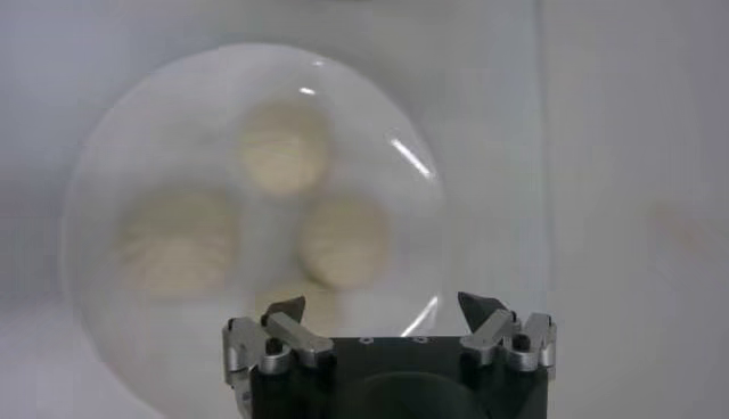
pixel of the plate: <137, 137>
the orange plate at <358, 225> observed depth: no orange plate in this image
